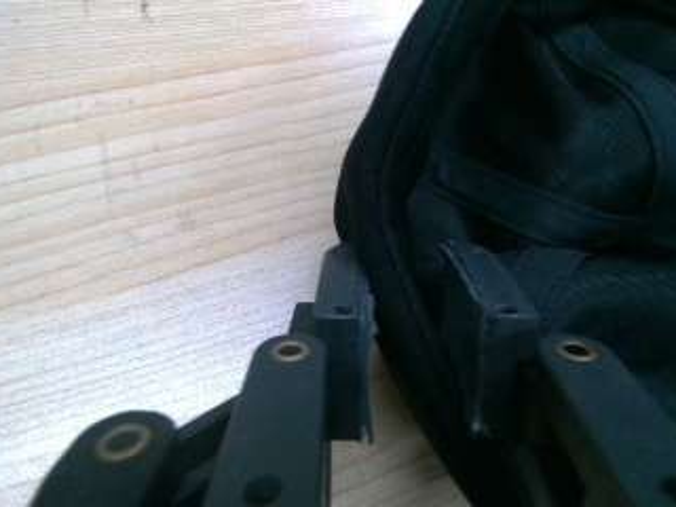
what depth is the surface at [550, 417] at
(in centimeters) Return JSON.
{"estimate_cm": 6.2}
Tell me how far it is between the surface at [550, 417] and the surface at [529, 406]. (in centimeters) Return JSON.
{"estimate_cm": 0.8}
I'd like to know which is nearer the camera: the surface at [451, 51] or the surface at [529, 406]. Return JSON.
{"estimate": "surface at [529, 406]"}
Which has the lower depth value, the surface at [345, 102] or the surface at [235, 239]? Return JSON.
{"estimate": "surface at [235, 239]"}
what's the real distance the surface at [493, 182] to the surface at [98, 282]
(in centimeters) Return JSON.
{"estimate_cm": 11.4}
